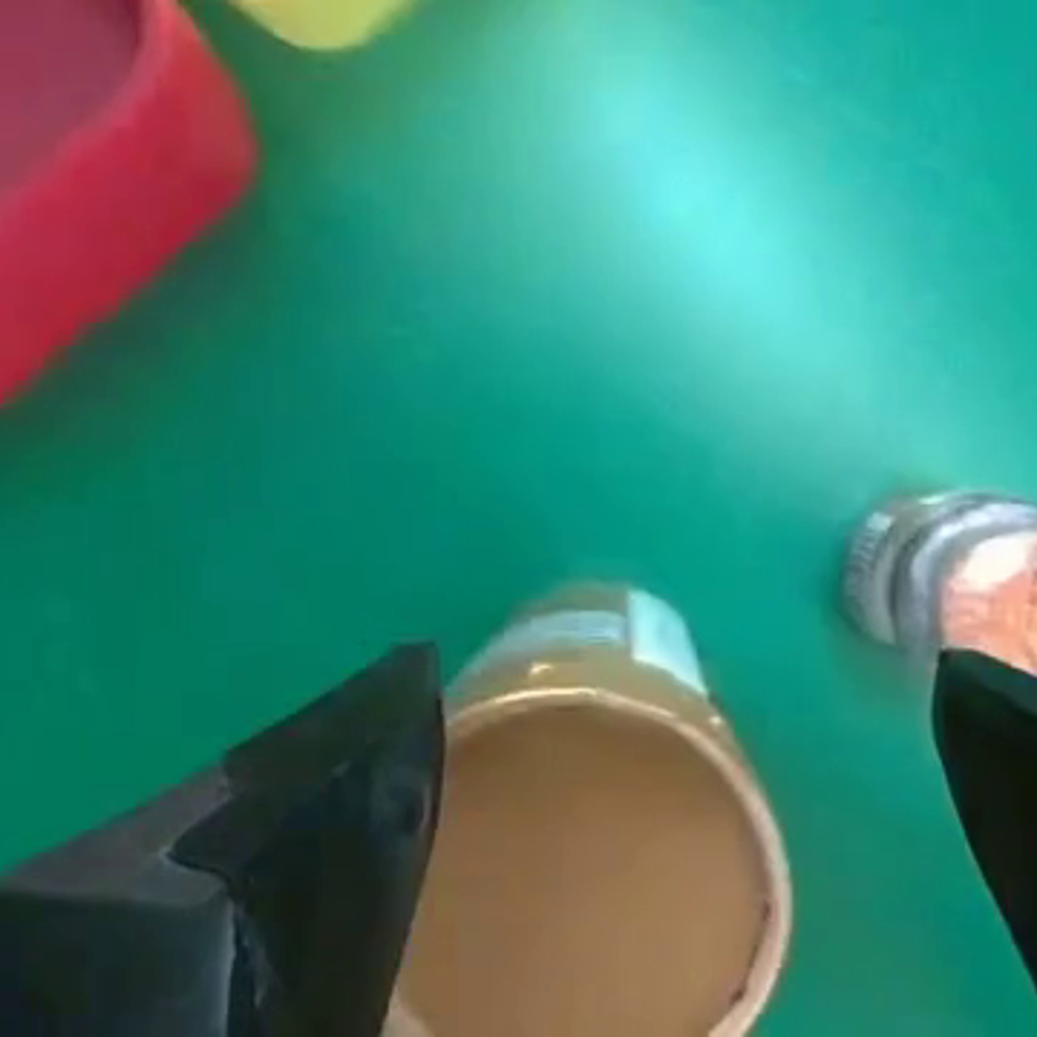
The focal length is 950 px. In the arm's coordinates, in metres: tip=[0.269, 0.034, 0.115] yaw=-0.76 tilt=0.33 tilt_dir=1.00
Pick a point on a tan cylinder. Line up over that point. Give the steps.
Tan cylinder: pixel (594, 836)
Going straight down, the gripper lands at: (680, 583)
Gap right in the image ≈ -0.012 m
Gap up in the image ≈ -0.020 m
Image right, in the arm's axes = (cos(yaw), sin(yaw)) = (cos(-0.76), sin(-0.76)) = (0.725, -0.689)
Image up, in the arm's axes = (-sin(yaw), cos(yaw)) = (0.689, 0.725)
Move = gap right * image right + gap up * image up = -0.012 * (0.725, -0.689) + (-0.020) * (0.689, 0.725) = (-0.022, -0.006) m
New position = tip + move = (0.269, 0.034) + (-0.022, -0.006) = (0.247, 0.028) m
Length of the move = sqrt((-0.022)^2 + (-0.006)^2) = 0.023 m
Lined up before moving (within 0.02 m)? 0.023 >= 0.02, so no
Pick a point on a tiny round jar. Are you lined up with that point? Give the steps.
Tiny round jar: pixel (977, 577)
Going straight down, the gripper lands at: (680, 583)
Gap right in the image ≈ 0.052 m
Gap up in the image ≈ 0.008 m
Image right, in the arm's axes = (cos(yaw), sin(yaw)) = (cos(-0.76), sin(-0.76)) = (0.725, -0.689)
Image up, in the arm's axes = (-sin(yaw), cos(yaw)) = (0.689, 0.725)
Move = gap right * image right + gap up * image up = 0.052 * (0.725, -0.689) + 0.008 * (0.689, 0.725) = (0.043, -0.030) m
New position = tip + move = (0.269, 0.034) + (0.043, -0.030) = (0.312, 0.004) m
Length of the move = sqrt(0.043^2 + (-0.030)^2) = 0.052 m
Lined up (within 0.02 m)? 0.052 >= 0.02, so no
